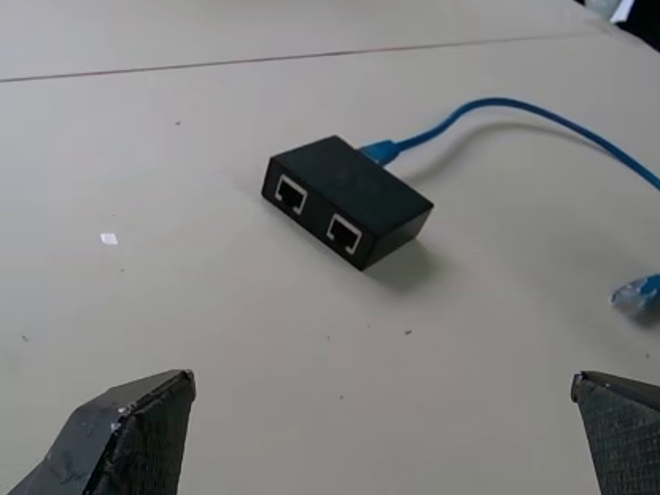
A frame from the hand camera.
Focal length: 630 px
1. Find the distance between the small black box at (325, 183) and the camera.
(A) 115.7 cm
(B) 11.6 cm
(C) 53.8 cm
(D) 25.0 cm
(D) 25.0 cm
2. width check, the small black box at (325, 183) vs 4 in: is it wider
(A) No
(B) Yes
(A) No
